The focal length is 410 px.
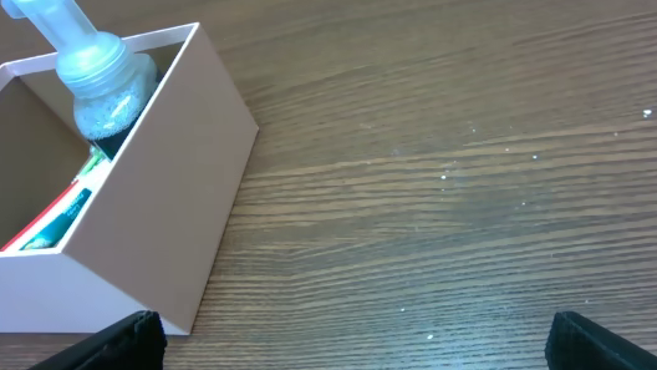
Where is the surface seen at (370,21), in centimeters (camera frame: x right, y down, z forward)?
(4.6, -17.6, 43.4)

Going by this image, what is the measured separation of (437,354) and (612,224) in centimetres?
12.3

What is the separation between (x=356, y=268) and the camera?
24.6cm

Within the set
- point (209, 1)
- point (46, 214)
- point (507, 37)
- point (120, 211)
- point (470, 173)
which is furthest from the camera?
point (209, 1)

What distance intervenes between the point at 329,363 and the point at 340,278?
0.049 m

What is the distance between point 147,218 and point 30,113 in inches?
8.77

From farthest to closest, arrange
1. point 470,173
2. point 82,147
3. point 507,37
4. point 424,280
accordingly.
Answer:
1. point 82,147
2. point 507,37
3. point 470,173
4. point 424,280

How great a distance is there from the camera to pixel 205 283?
10.63 inches

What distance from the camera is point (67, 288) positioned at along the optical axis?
0.669ft

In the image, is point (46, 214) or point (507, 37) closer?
point (46, 214)

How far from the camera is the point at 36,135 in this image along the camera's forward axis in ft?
1.189

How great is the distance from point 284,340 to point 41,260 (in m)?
0.124

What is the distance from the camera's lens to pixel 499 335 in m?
0.198

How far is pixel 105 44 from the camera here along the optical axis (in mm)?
243

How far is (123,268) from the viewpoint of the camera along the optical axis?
0.202 metres

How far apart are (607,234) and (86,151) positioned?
17.48 inches

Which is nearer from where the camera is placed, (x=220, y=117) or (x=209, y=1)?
(x=220, y=117)

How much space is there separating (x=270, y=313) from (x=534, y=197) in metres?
0.176

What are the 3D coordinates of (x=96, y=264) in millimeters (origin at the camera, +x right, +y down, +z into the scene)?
(-105, 36, 188)

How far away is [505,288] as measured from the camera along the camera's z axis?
8.34 inches

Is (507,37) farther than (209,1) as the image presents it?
No

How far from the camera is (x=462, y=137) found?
11.39 inches

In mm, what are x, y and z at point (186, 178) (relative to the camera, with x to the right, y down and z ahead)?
(-88, -4, 257)
